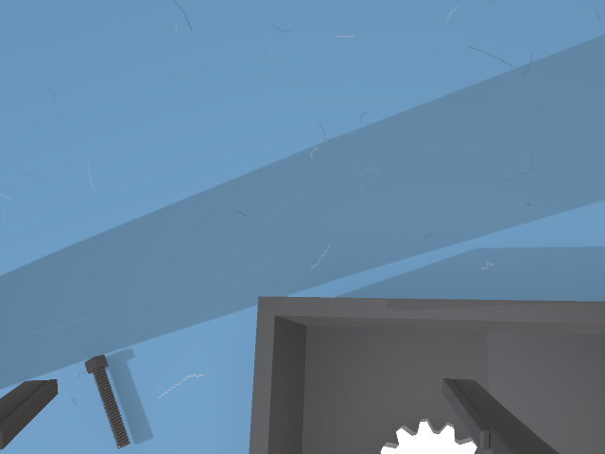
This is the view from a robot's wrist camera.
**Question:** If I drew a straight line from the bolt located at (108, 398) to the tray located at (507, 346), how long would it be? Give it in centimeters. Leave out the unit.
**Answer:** 16.9

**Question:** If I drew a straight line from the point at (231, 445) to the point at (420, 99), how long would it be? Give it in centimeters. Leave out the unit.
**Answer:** 17.0

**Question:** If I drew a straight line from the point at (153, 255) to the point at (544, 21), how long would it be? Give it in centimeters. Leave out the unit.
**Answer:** 20.5

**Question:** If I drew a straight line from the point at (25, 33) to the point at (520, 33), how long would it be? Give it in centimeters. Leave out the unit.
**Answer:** 27.4

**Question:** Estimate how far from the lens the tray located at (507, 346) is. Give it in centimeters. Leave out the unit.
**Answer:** 20.5

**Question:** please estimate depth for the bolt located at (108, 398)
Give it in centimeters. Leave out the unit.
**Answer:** 23.5

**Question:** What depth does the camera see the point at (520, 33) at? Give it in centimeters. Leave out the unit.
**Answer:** 23.8

